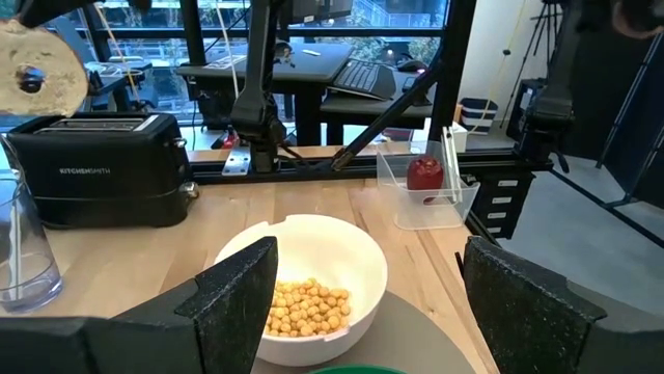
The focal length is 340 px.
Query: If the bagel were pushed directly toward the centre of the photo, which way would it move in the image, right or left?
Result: Right
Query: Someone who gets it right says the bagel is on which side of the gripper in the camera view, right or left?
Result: Left
